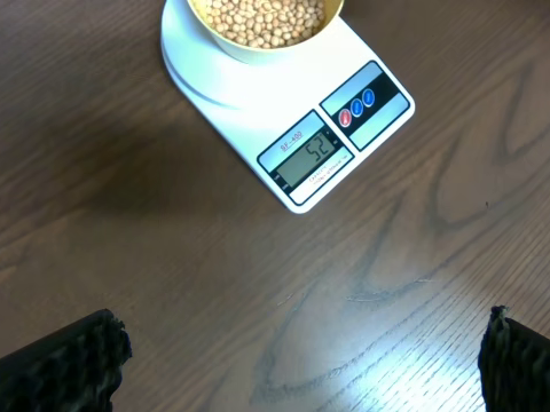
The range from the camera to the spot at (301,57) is 32.0 centimeters.
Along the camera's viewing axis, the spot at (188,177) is 33.4 centimeters out.
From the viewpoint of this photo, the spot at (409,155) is 33.8 centimeters away.
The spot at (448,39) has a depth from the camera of 35.7 centimeters.
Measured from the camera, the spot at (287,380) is 30.9 centimeters away.
